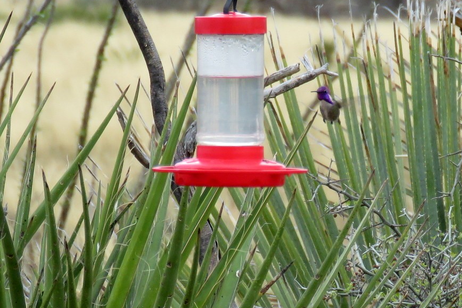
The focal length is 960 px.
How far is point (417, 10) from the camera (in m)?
1.476
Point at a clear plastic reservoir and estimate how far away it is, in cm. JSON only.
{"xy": [229, 89], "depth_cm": 104.5}
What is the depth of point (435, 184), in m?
1.441
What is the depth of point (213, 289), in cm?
99.1
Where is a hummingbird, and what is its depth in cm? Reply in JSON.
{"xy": [328, 105], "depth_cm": 151.6}
